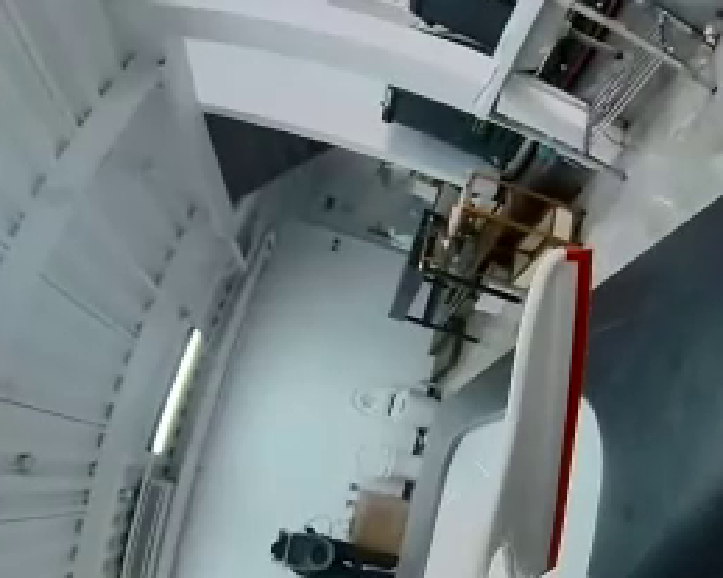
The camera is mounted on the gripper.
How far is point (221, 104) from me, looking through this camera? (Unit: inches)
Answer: 128.7 inches
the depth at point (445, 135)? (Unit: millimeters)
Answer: 2942 millimeters
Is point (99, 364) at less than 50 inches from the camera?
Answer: Nope
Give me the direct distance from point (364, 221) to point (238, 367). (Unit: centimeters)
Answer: 235.4 centimeters
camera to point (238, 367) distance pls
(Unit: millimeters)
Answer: 4955 millimeters
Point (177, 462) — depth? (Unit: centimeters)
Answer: 436.8 centimeters
